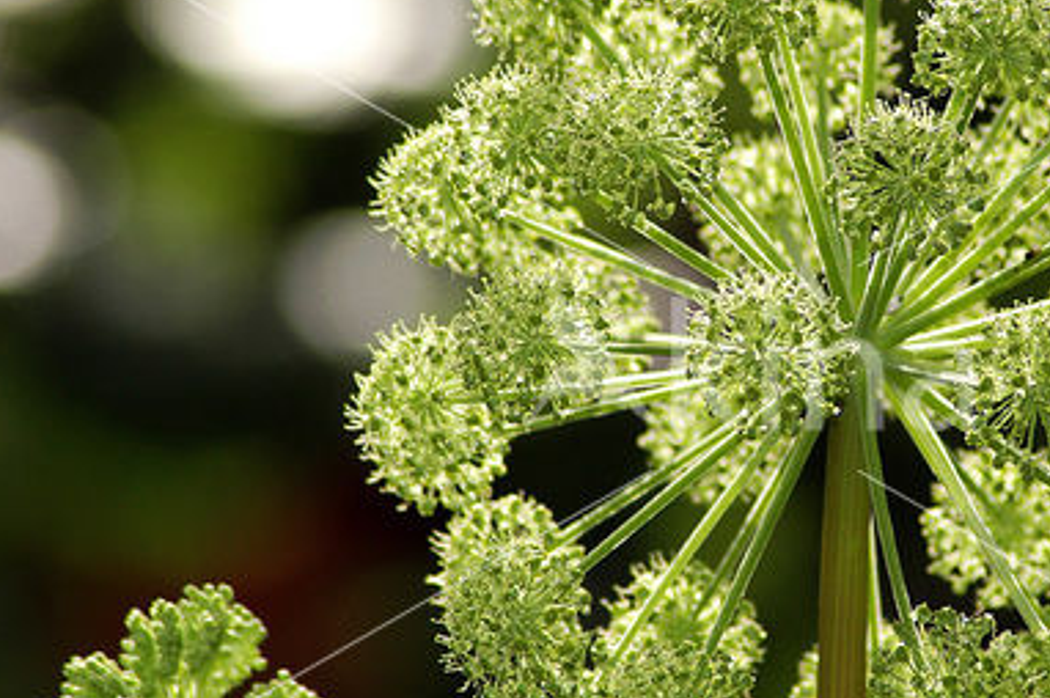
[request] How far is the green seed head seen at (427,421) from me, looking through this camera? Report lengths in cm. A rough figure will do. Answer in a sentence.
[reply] The green seed head seen at (427,421) sits 39cm from the camera.
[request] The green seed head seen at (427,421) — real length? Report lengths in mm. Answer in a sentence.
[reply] The longest side of the green seed head seen at (427,421) is approximately 28mm.
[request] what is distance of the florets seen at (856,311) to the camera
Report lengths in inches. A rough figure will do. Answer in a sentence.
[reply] The florets seen at (856,311) appears at a camera distance of 15in.
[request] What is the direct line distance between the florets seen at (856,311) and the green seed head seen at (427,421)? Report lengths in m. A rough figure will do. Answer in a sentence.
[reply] The direct distance between the florets seen at (856,311) and the green seed head seen at (427,421) works out to 0.07m.
